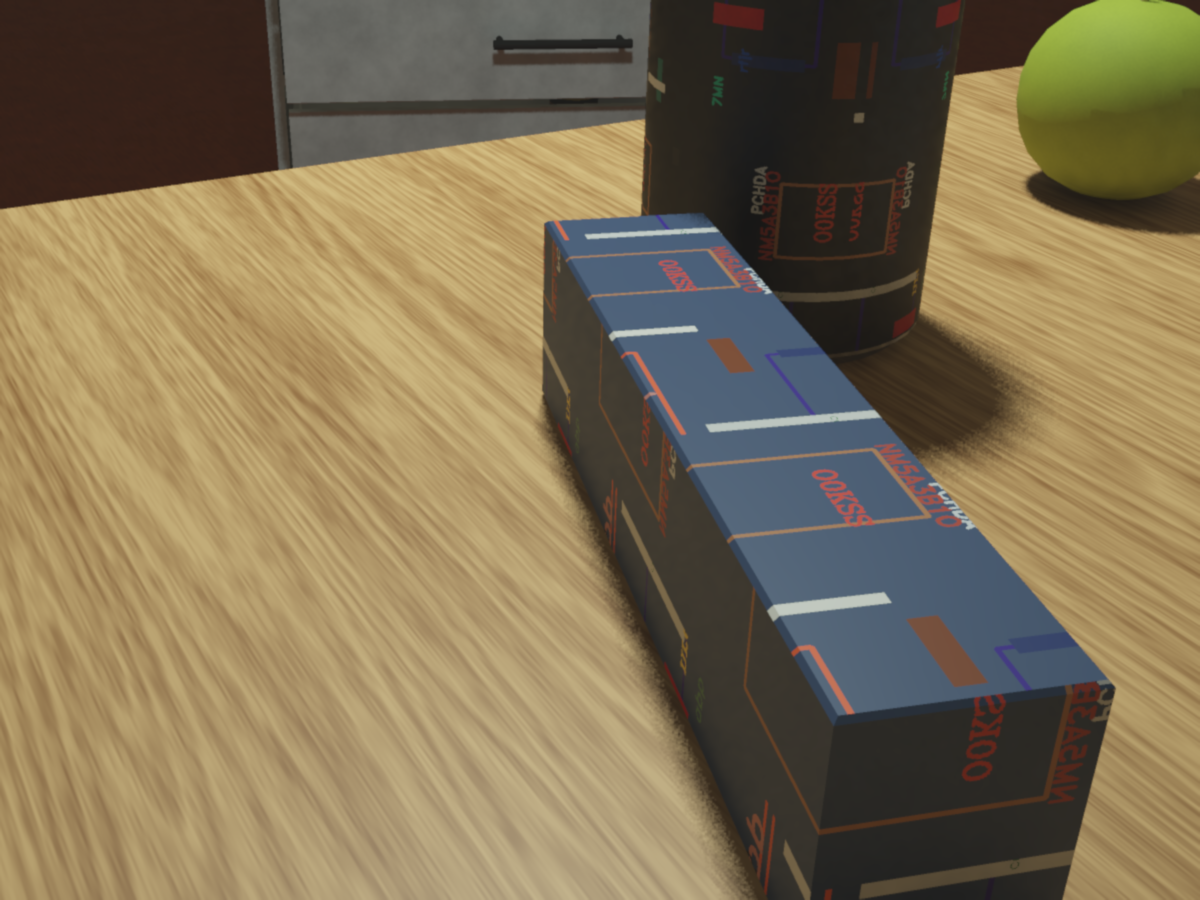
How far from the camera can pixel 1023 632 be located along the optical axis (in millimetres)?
185

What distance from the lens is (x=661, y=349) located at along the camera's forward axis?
258mm

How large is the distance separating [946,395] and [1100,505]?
2.14 inches

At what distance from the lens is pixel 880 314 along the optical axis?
350 mm

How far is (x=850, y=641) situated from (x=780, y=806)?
0.084ft

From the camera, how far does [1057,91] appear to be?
0.448 meters

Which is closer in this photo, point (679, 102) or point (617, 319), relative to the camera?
point (617, 319)

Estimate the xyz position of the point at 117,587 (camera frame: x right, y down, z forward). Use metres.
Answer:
(-0.088, 0.025, 0.262)

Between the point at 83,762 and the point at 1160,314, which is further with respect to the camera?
the point at 1160,314

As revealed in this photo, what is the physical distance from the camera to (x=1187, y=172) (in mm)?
453

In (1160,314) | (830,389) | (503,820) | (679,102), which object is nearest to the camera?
(503,820)

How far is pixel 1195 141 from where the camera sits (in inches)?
17.39

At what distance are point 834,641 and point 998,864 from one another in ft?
0.123

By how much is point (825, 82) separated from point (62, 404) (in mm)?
186

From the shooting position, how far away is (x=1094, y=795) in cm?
22.1

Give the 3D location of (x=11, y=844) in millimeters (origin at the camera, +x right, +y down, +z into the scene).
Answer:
(-84, 57, 206)

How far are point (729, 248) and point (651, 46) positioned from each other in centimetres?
6.8

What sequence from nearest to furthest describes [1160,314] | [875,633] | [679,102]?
[875,633]
[679,102]
[1160,314]

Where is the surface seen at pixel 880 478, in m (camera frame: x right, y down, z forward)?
(0.043, 0.004, 0.219)

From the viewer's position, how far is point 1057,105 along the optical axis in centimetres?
44.9

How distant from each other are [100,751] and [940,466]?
0.181m

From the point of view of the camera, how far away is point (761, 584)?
193 millimetres

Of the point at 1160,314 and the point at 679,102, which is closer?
the point at 679,102
